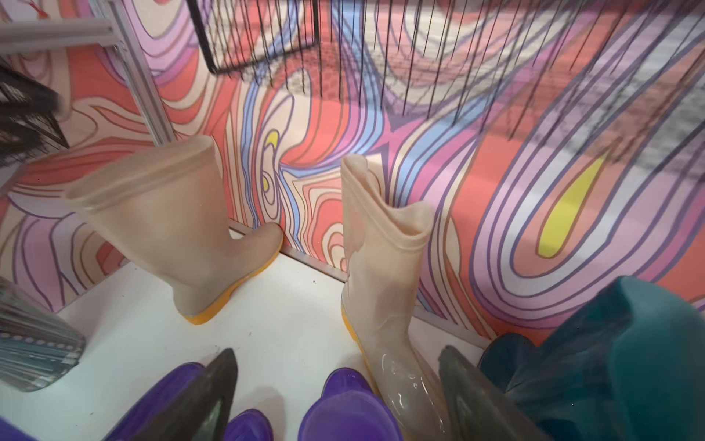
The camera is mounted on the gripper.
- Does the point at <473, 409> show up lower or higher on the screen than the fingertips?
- lower
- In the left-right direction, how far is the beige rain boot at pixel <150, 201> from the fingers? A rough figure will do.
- left 0.23 m
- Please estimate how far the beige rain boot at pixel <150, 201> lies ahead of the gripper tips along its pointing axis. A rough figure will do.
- 0.21 m
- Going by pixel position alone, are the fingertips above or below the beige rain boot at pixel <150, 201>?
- below
